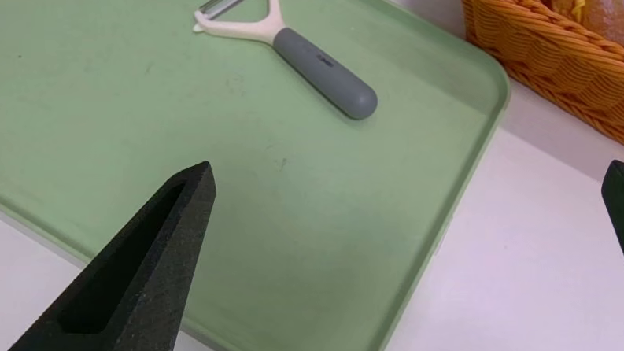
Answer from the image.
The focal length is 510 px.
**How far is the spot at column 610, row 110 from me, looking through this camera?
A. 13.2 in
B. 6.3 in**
A

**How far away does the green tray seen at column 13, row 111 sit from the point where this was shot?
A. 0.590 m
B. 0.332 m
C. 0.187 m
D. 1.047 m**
B

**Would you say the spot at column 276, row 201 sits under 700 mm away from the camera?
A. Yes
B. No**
A

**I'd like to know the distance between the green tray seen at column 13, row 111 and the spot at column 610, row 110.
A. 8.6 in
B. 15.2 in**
B

